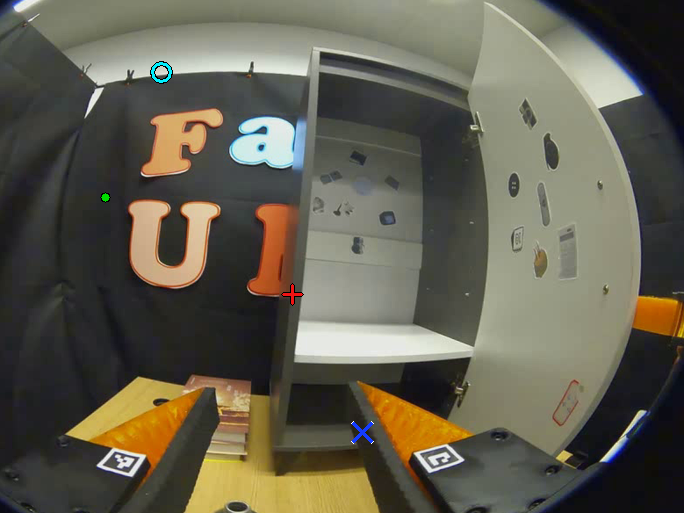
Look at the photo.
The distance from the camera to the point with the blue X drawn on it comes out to one hundred nine millimetres.
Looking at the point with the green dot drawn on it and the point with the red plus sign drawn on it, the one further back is the point with the green dot drawn on it.
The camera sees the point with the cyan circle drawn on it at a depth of seven hundred ninety-four millimetres.
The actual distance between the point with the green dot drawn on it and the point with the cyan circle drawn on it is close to six hundred ninety-six millimetres.
